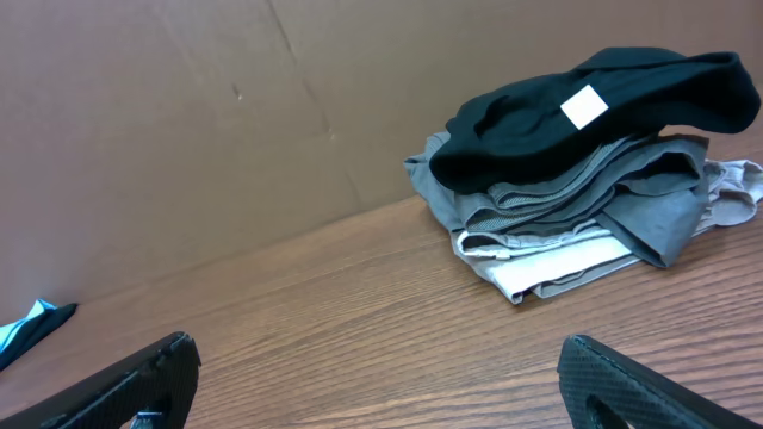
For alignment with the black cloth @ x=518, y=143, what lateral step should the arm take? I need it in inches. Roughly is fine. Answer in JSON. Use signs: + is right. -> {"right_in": 5}
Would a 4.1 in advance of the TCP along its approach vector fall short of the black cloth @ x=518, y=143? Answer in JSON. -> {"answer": true}
